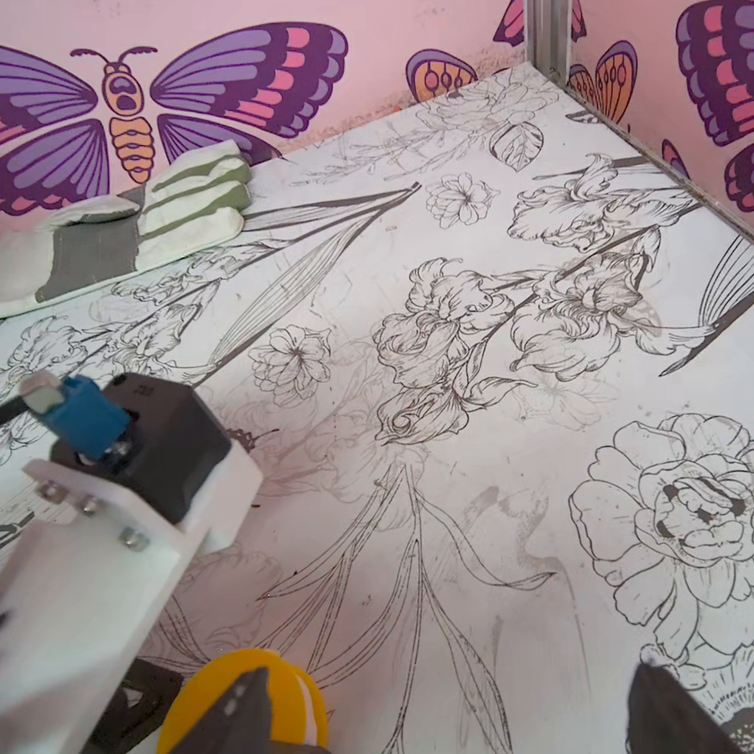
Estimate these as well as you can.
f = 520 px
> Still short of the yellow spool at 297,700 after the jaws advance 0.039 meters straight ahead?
Yes
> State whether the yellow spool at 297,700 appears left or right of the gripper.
left
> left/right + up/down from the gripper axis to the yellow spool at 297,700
Left by 0.058 meters and down by 0.090 meters
